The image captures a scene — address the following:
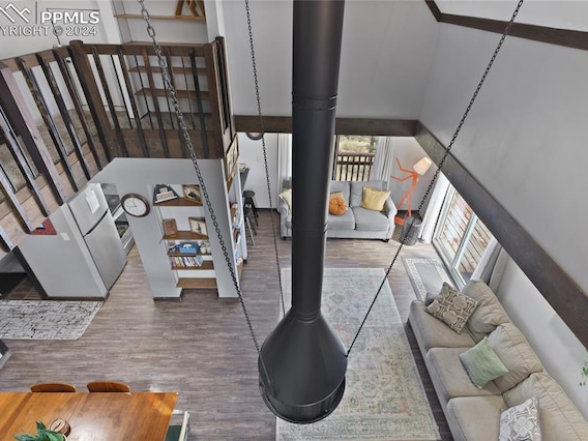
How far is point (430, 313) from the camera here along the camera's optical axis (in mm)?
4281

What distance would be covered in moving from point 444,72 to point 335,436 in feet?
13.9

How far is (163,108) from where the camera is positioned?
14.5 ft

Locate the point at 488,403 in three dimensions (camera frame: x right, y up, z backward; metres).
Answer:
(2.01, -1.89, -3.37)

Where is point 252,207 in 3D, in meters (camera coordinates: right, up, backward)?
(-0.82, 0.26, -6.54)

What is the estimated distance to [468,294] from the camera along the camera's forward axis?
4304 millimetres

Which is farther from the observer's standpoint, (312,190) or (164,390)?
(164,390)

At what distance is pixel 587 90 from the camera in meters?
1.92

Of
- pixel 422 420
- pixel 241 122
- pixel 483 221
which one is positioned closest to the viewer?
pixel 483 221

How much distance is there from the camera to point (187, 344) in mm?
4420

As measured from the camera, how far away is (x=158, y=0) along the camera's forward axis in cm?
406

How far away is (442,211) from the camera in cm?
611

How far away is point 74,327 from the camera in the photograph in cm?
460

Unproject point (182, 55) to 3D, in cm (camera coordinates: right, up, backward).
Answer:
(-104, 155, -312)

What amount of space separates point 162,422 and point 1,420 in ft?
4.66

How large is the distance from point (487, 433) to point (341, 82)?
167 inches

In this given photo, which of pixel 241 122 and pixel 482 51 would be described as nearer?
pixel 482 51

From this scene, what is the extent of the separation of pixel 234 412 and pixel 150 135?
317 centimetres

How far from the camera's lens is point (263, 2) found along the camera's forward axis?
12.7 feet

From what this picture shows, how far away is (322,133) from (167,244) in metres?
4.00

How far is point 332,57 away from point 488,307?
398 centimetres

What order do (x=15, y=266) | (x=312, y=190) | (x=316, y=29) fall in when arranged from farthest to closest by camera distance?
(x=15, y=266) → (x=312, y=190) → (x=316, y=29)

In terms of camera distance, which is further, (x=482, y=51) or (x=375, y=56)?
(x=375, y=56)
